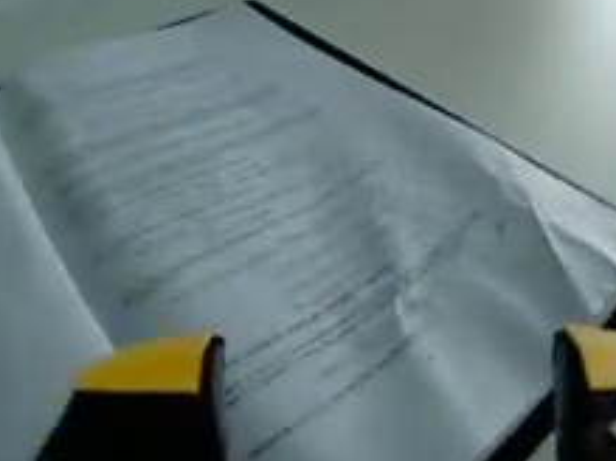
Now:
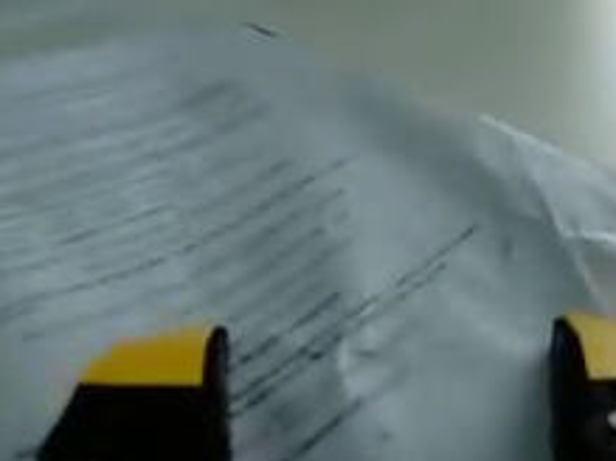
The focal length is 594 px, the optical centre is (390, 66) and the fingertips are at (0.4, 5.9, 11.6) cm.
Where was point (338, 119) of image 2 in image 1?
[371, 126]
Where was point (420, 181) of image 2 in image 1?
[434, 178]
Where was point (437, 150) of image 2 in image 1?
[448, 153]
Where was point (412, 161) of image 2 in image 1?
[428, 163]
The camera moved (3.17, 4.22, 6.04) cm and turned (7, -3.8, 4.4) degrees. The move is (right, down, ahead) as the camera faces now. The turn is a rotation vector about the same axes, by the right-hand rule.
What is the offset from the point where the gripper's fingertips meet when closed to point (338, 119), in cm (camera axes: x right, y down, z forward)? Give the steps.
Match in image 1: (371, 126)
Lens distortion: small
With the camera's turn undone = (371, 126) rotated by (-7, 3.8, -4.4) degrees = (418, 200)
Parallax in y = 200 - 119 = 81 px
Pixels from centre = 200 - 66 = 134 px
Depth = (focal length × move down - pixels from centre × move ahead) / parallax = (594 × 4.22 - 134 × 6.04) / 81 = (2506.68 - 809.36) / 81 = 1697.32 / 81 = 21.0 cm
Right of the camera = (x - centre x) × depth / focal length = (338 - 390) × 21.0 / 594 = -1.8 cm
Down from the camera = (y - centre y) × depth / focal length = (119 - 66) × 21.0 / 594 = 1.9 cm
Offset = (right, down, depth) - fingertips = (-1.8, 1.9, 21.0) - (0.4, 5.9, 11.6) = (-2.2, -4.0, 9.4) cm
If I closed now, would that point be between the fingertips? no
